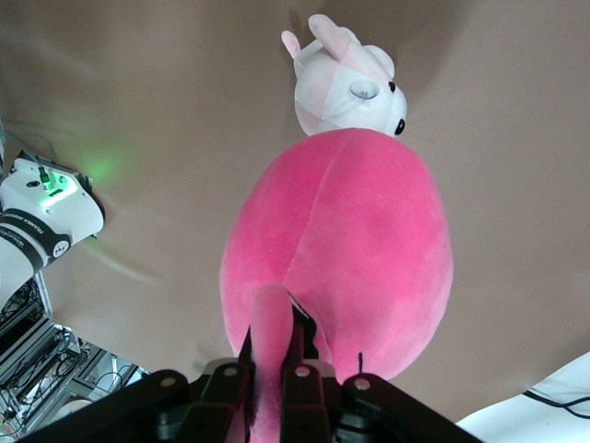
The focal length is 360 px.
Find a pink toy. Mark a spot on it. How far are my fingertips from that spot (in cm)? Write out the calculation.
Where the fingertips would meet: pixel (275, 360), depth ~ 16.4 cm
Pink toy: pixel (338, 230), depth ~ 20.6 cm
Forward = object depth - fingertip depth = 20.6 - 16.4 = 4.2 cm
Right of the fingertips ~ 3.4 cm
Down from the fingertips ~ -5.9 cm
Total distance = sqrt(forward**2 + right**2 + down**2) = sqrt(4.2**2 + 3.4**2 + (-5.9)**2) = 8.0 cm
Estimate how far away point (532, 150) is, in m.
0.45
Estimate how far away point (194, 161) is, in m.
0.61
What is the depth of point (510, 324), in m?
0.63
